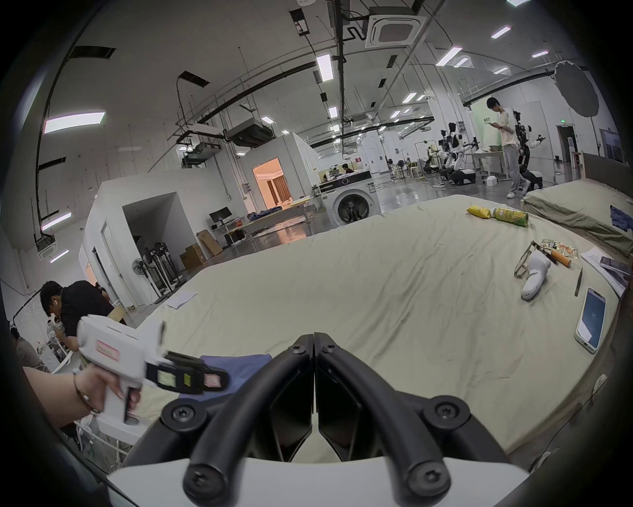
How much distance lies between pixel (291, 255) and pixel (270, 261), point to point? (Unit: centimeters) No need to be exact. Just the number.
13
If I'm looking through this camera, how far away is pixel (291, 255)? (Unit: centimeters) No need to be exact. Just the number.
93
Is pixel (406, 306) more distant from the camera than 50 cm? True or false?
false
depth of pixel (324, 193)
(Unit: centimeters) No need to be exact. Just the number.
198
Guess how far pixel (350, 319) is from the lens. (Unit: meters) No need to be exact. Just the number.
0.40
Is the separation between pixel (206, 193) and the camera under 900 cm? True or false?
true
